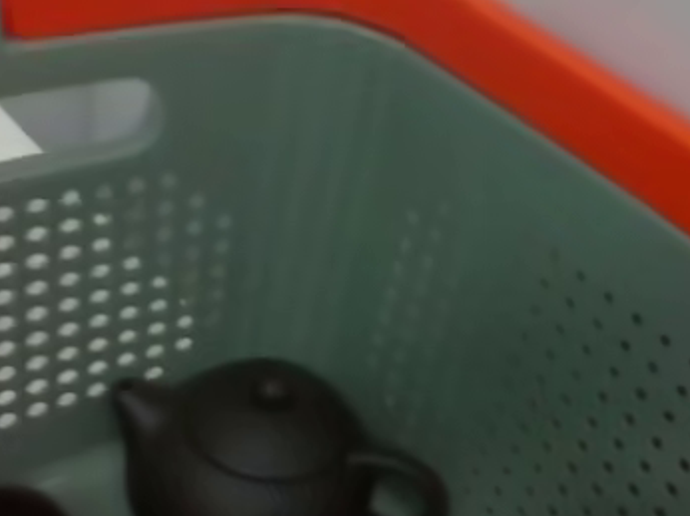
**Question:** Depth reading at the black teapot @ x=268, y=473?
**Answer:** Around 37.7 cm.

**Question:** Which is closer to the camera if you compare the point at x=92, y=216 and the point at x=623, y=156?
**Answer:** The point at x=623, y=156 is closer to the camera.

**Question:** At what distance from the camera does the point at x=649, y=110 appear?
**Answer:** 30.4 cm or so.

